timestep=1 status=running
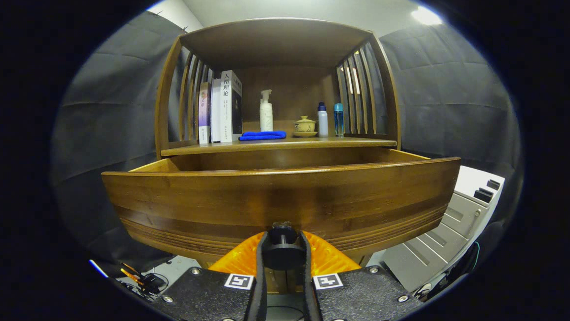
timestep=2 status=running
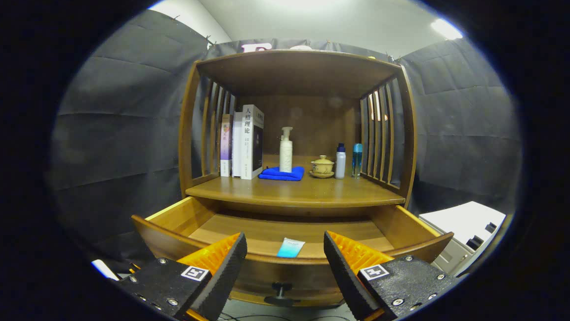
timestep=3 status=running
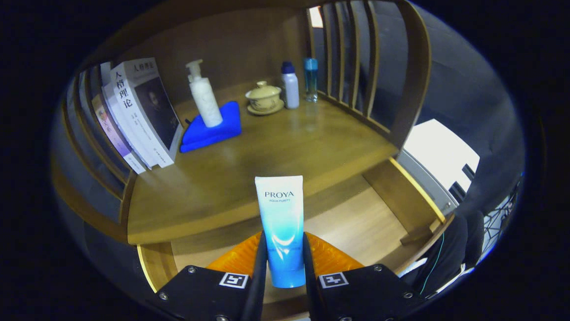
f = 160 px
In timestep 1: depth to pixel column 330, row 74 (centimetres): 60
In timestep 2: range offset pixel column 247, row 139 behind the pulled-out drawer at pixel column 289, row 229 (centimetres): 10
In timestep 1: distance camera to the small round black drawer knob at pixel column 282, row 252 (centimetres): 11
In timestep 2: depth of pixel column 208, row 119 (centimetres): 43
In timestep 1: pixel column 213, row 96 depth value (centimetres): 43
